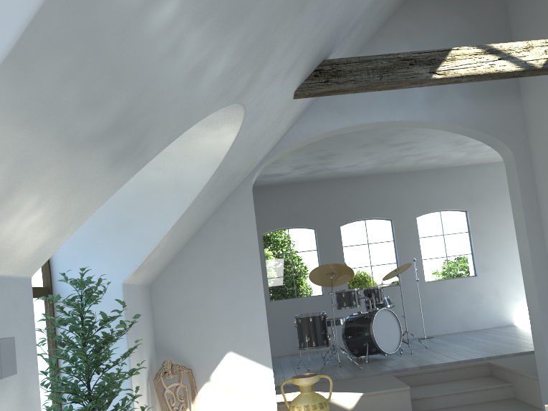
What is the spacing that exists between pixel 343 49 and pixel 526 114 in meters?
2.10

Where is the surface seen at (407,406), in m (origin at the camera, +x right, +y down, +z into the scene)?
(1.38, 2.07, 6.45)

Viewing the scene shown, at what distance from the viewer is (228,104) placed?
3.47 m

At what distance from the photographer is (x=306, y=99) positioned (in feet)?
18.3

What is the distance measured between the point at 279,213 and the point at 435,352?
151 inches

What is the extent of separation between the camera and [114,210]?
4620 mm

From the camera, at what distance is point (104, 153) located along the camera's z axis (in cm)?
247

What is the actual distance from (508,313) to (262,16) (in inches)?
378

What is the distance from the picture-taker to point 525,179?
19.9 ft

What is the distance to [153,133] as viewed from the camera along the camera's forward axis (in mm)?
2785

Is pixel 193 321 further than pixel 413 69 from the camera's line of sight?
Yes

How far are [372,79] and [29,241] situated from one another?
10.2ft

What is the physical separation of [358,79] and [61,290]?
8.85ft

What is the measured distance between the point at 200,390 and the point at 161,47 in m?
4.18

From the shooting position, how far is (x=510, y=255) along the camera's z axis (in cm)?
1116

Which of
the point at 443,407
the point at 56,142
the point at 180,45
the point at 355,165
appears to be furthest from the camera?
the point at 355,165

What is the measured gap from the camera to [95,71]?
1921 mm

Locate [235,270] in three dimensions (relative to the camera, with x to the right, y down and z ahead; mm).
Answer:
(-355, 600, 5889)

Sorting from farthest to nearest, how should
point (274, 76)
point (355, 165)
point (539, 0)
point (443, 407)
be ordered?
point (355, 165) → point (443, 407) → point (539, 0) → point (274, 76)

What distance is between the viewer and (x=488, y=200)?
11.3m

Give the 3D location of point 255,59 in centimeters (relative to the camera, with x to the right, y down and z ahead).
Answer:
(-9, -75, 327)

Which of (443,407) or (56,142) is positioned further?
(443,407)

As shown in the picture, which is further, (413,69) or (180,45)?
(413,69)
